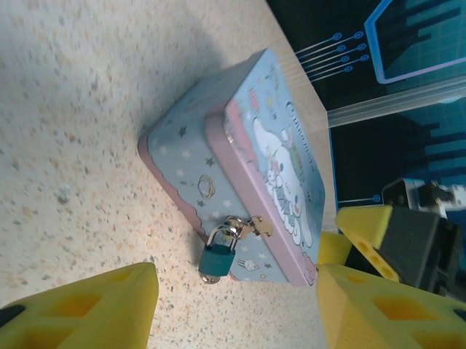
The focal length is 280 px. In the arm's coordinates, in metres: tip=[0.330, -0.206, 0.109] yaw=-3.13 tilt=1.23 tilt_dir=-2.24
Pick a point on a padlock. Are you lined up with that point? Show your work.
Padlock: pixel (215, 259)
Going straight down, the gripper lands at: (61, 274)
Offset right in the picture: about 0.098 m
Offset up in the picture: about 0.012 m
Picture right, in the arm's axes = (cos(yaw), sin(yaw)) = (cos(-3.13), sin(-3.13)) = (-1.000, -0.012)
Picture up, in the arm's axes = (-sin(yaw), cos(yaw)) = (0.012, -1.000)
Move = offset right * picture right + offset up * picture up = 0.098 * (-1.000, -0.012) + 0.012 * (0.012, -1.000) = (-0.098, -0.013) m
Target = tip + move = (0.330, -0.206) + (-0.098, -0.013) = (0.232, -0.219) m
Length of the move = sqrt((-0.098)^2 + (-0.013)^2) = 0.099 m
Lined up (within 0.02 m)? 0.099 >= 0.02, so no
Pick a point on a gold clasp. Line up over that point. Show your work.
Gold clasp: pixel (250, 227)
Going straight down, the gripper lands at: (61, 274)
Offset right in the picture: about 0.096 m
Offset up in the picture: about 0.034 m
Picture right, in the arm's axes = (cos(yaw), sin(yaw)) = (cos(-3.13), sin(-3.13)) = (-1.000, -0.012)
Picture up, in the arm's axes = (-sin(yaw), cos(yaw)) = (0.012, -1.000)
Move = offset right * picture right + offset up * picture up = 0.096 * (-1.000, -0.012) + 0.034 * (0.012, -1.000) = (-0.096, -0.035) m
Target = tip + move = (0.330, -0.206) + (-0.096, -0.035) = (0.234, -0.241) m
Length of the move = sqrt((-0.096)^2 + (-0.035)^2) = 0.102 m
Lined up already (within 0.02 m)? 0.102 >= 0.02, so no
